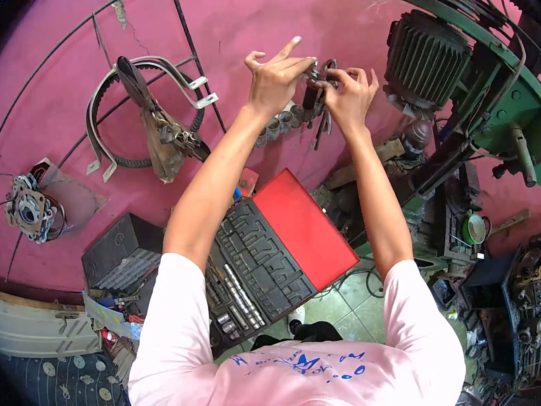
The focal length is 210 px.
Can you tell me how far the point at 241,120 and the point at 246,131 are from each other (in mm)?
21

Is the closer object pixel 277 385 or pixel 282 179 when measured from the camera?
pixel 277 385

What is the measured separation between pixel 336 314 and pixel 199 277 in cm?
126.4

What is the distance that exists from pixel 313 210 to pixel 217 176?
15.74 inches

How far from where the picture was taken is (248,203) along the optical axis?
685mm

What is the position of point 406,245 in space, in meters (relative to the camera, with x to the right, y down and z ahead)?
(0.235, 0.075, 0.302)

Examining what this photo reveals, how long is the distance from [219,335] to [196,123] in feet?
2.01

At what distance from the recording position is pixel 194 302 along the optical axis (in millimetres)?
230

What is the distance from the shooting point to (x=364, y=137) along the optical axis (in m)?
0.34

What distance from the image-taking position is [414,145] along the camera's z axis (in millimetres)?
1376

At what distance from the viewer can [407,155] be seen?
1.55 metres

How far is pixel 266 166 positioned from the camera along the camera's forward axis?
2.879ft

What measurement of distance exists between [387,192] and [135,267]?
2.390 feet

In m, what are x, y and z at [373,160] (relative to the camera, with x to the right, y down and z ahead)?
(0.183, -0.077, 0.335)

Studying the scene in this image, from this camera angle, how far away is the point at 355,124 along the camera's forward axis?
0.34 meters

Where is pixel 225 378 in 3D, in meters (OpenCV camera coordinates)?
(-0.054, 0.193, 0.166)

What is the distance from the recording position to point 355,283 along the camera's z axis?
124.6 centimetres

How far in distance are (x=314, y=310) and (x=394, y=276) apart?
1.15 meters

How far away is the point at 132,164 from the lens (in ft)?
1.35
